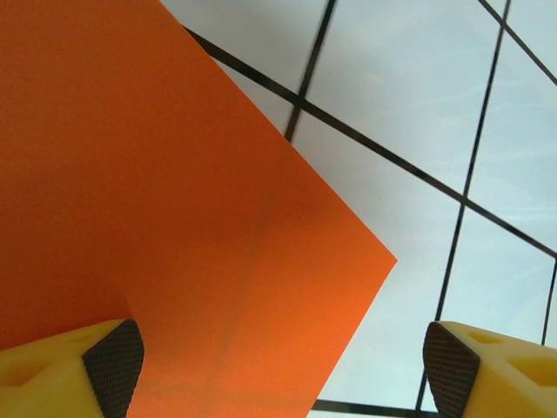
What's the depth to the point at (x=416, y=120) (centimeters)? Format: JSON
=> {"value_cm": 14.9}
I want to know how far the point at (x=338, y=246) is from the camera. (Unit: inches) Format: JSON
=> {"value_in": 5.0}
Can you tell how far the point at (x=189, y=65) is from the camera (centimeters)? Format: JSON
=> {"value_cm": 9.9}
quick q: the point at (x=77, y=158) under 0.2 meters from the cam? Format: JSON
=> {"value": true}
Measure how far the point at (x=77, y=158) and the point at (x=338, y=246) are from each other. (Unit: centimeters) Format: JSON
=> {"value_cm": 8.8}
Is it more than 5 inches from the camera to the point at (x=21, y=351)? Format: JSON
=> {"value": false}
